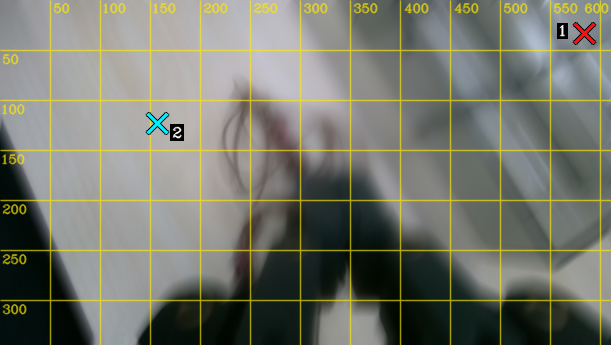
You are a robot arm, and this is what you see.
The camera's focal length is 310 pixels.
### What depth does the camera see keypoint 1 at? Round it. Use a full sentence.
The distance between the lens and keypoint 1 is 18 centimetres.

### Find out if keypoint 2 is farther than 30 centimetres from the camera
no

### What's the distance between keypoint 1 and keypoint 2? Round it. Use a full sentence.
Between keypoint 1 and keypoint 2, the distance is 23 centimetres.

